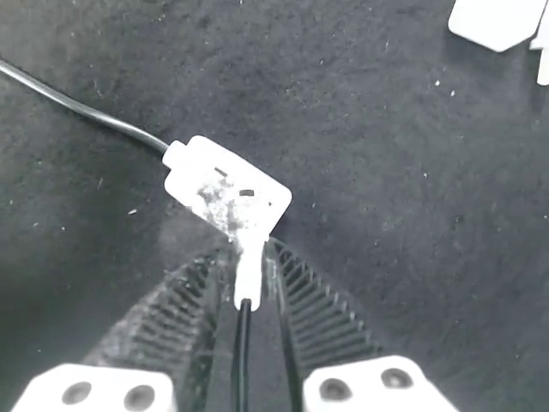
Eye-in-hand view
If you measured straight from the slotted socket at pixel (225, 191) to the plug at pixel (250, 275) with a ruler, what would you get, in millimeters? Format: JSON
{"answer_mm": 46}
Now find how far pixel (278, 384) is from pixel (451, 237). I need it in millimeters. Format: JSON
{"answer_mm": 109}
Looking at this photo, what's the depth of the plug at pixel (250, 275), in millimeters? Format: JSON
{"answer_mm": 125}
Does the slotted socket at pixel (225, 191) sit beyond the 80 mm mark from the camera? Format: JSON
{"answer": true}
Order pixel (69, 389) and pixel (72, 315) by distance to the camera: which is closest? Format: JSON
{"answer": "pixel (69, 389)"}
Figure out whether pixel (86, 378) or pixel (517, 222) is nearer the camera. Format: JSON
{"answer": "pixel (86, 378)"}
